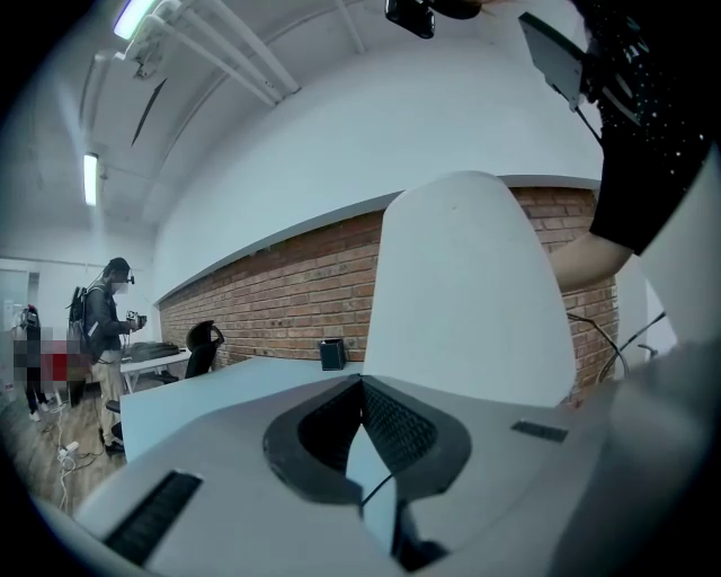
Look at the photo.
The spot at pixel [506, 337] lies at roughly 76 mm from the camera.
The spot at pixel [278, 321] lies at a distance from the spot at pixel [506, 337] of about 1039 mm.
The photo places the spot at pixel [282, 140] at a depth of 842 mm.
The direct distance between the spot at pixel [264, 171] and the spot at pixel [290, 225] works out to 526 mm.
